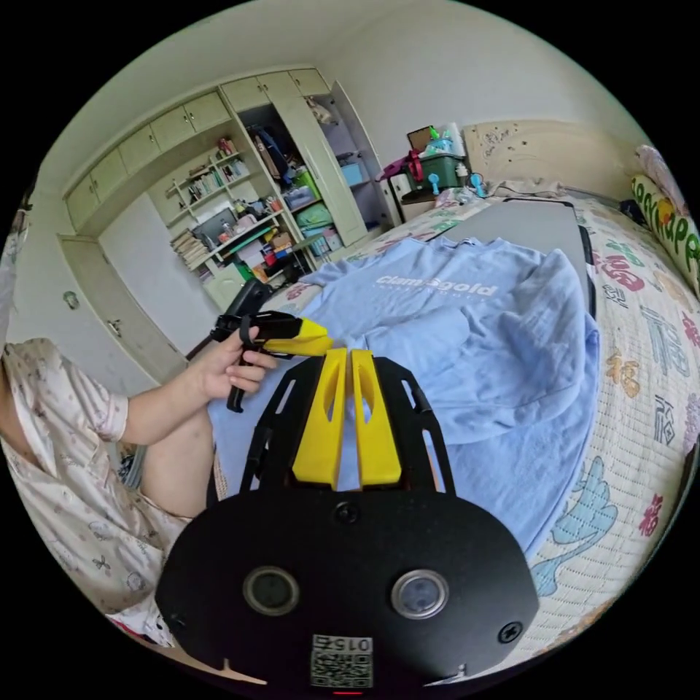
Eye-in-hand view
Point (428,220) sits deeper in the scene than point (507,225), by 65.7 cm.
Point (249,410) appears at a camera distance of 54.2 cm.
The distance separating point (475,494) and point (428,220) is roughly 193.2 cm.
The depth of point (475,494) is 21.4 cm.
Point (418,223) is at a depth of 151.1 cm.
